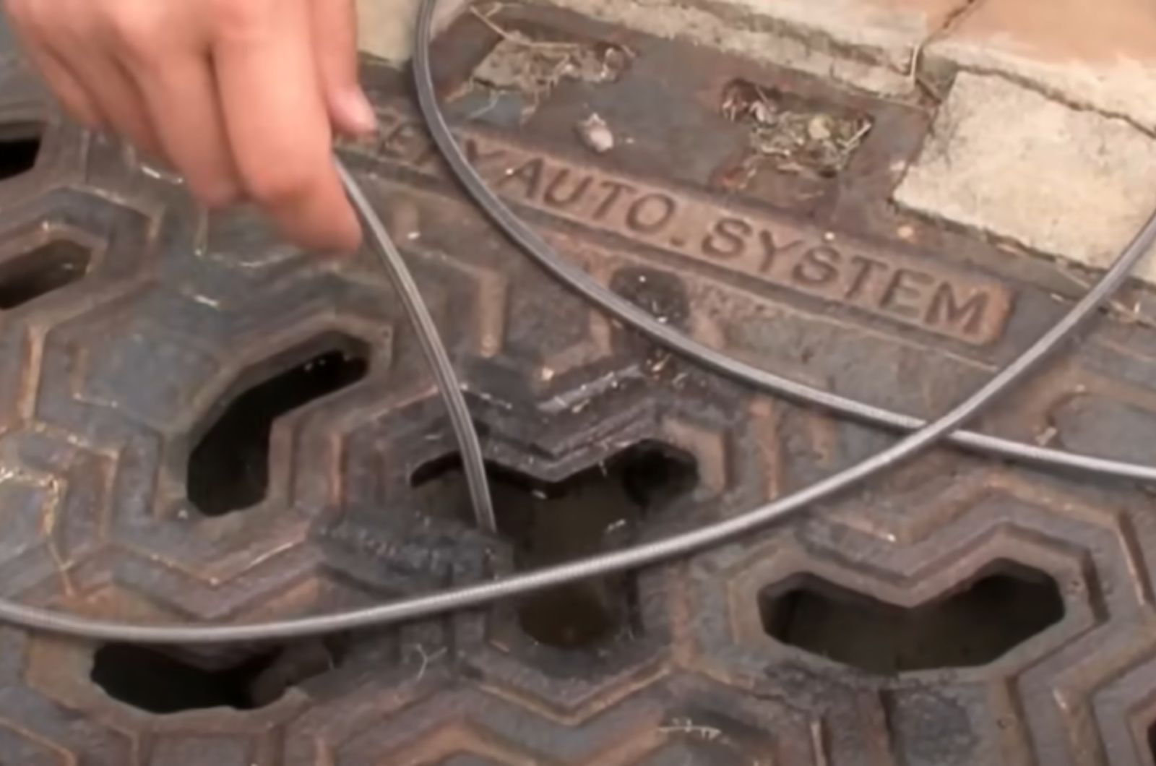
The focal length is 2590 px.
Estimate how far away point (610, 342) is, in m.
0.64
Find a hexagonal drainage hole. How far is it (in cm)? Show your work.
Position in the image: (913, 629)
Opposite edges: (763, 626), (1061, 615)
Size in pixels = √((1061 − 763)² + (626 − 615)²) = 298 px
Actual size ≈ 7.2 cm
Distance from the camera = focal length × actual size ÷ size in pixels = 2590 × 7.2 ÷ 298 = 62.6 cm
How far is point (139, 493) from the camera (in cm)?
61.7
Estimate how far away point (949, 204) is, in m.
0.66
